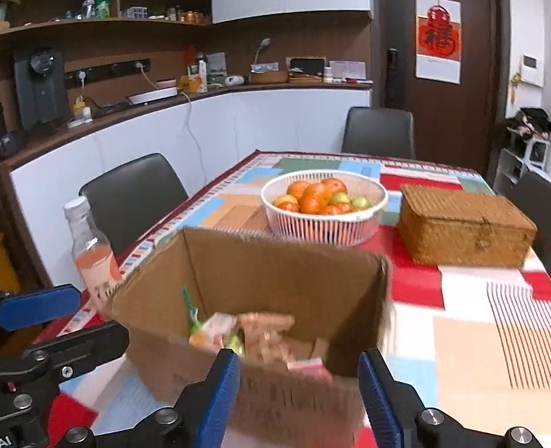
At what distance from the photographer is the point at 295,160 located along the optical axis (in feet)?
3.70

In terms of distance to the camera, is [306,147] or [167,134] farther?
[306,147]

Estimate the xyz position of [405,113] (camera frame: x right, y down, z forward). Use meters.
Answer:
(0.696, -0.632, 1.564)

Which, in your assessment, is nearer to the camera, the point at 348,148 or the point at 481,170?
the point at 348,148

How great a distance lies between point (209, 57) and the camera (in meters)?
2.20

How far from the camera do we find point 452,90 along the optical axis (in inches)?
76.09

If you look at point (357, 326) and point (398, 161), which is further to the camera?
point (398, 161)

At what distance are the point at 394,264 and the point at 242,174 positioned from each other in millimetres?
627

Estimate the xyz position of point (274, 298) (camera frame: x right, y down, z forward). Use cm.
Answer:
(-0.1, 8.5, 35.3)

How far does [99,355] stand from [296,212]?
48.8 cm

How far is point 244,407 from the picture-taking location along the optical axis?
0.740ft

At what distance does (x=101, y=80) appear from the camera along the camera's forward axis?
1416 mm

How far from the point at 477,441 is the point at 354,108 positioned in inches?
70.40

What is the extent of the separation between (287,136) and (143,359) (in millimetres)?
1937

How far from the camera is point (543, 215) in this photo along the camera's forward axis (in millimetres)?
578

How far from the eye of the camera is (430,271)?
0.48m

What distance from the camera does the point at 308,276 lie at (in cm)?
32.0
